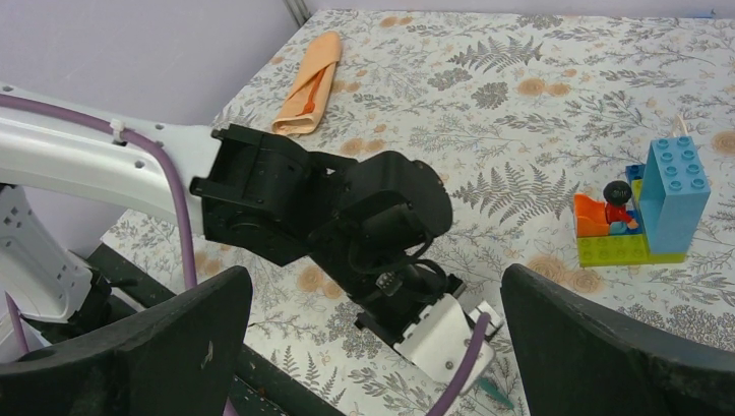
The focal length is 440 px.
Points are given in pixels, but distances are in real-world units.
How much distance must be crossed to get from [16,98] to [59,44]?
572 mm

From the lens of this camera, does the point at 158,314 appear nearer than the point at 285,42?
Yes

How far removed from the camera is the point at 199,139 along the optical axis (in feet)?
0.989

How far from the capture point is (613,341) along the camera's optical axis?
0.261 feet

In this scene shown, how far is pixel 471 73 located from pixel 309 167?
488 mm

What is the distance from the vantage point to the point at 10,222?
391 millimetres

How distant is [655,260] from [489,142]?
0.263m

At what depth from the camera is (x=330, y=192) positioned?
1.040ft

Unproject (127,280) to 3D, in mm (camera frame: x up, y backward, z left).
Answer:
(-117, -715, 388)

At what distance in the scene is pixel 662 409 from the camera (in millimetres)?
63

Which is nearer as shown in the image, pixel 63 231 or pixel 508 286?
pixel 508 286

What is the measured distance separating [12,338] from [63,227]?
20.1 centimetres

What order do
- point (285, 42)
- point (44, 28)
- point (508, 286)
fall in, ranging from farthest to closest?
1. point (285, 42)
2. point (44, 28)
3. point (508, 286)

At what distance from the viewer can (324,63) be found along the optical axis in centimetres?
85.7

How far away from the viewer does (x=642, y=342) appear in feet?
0.255

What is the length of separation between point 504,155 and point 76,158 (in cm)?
48.6

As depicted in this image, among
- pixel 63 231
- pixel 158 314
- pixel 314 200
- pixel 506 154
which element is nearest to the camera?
pixel 158 314

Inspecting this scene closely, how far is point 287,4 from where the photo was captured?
3.495 feet

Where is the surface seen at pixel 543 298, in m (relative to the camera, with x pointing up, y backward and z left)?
(-0.023, -0.111, -0.045)

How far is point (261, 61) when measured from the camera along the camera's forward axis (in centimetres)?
105.5

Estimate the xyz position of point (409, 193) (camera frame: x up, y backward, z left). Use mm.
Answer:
(9, -287, -27)

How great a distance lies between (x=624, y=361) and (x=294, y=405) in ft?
1.556

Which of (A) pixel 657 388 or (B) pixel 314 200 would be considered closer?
(A) pixel 657 388
